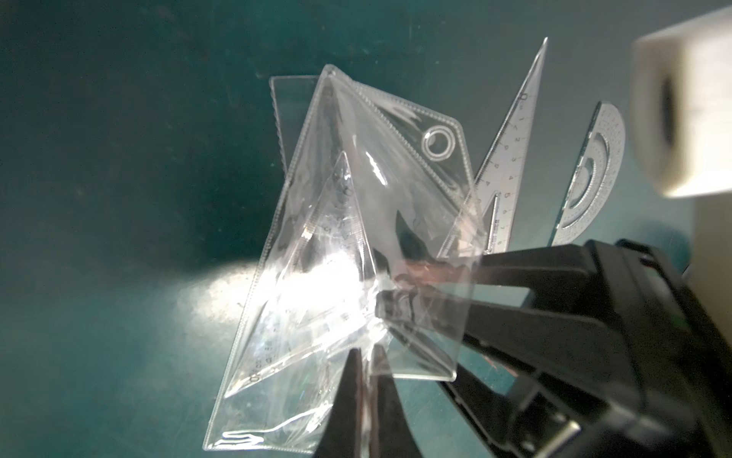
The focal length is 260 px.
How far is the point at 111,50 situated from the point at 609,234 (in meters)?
0.317

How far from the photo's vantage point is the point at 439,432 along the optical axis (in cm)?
21.7

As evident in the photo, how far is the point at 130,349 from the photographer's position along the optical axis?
0.094 metres

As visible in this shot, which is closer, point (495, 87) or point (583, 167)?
point (495, 87)

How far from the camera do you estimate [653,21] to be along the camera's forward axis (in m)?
0.148

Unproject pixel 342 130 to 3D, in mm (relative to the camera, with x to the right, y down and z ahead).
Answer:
(-8, -32, 95)

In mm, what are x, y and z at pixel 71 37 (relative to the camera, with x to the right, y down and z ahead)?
(-72, -43, 63)

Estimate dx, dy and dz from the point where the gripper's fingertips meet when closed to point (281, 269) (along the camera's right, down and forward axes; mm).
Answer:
(-33, -33, 10)

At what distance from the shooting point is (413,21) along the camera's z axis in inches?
3.72

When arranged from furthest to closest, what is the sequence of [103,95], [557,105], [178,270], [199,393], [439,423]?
[439,423] → [557,105] → [199,393] → [178,270] → [103,95]

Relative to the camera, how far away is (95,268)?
81 millimetres

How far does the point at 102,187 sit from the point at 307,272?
0.226ft

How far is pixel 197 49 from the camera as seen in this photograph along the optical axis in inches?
2.89

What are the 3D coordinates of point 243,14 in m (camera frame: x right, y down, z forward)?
(-0.035, -0.057, 0.075)

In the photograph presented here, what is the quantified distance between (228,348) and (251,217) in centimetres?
5.7

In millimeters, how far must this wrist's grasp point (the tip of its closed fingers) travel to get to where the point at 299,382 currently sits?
46

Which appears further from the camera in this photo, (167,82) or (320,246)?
(320,246)

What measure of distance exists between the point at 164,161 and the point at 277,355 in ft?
0.280

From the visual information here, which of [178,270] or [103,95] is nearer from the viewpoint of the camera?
[103,95]

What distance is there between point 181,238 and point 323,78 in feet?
0.234

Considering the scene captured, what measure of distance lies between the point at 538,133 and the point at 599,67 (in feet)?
0.162

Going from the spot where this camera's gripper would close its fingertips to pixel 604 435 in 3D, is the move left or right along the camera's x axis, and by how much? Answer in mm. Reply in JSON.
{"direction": "right", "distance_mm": 77}

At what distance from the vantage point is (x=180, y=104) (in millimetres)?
76

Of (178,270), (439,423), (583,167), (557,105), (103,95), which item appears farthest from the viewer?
(439,423)

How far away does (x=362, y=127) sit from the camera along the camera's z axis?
98 millimetres

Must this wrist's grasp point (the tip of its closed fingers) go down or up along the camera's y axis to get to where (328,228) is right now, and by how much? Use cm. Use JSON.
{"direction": "up", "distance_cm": 4.8}

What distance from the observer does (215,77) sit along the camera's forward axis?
0.253 feet
